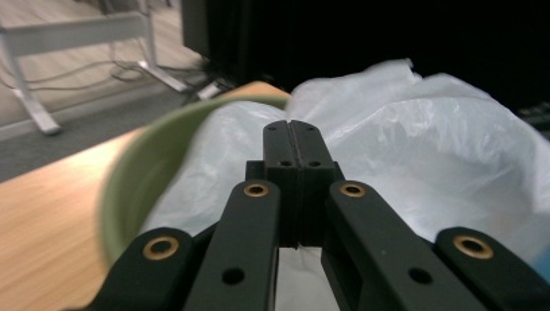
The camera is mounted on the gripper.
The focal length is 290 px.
the point at x=109, y=261 camera range:
12.9 centimetres.
the point at x=90, y=193 z-depth:
40.2 centimetres.
the point at x=252, y=186 distance to camera:
7.8 centimetres.
distance from camera to the point at x=97, y=261:
32.8 centimetres.
depth of the point at x=35, y=76:
179.8 centimetres.
range the point at x=388, y=152 to the point at x=26, y=86:
196.0 centimetres.
farther of the point at x=388, y=152 and the point at x=26, y=86:
The point at x=26, y=86.
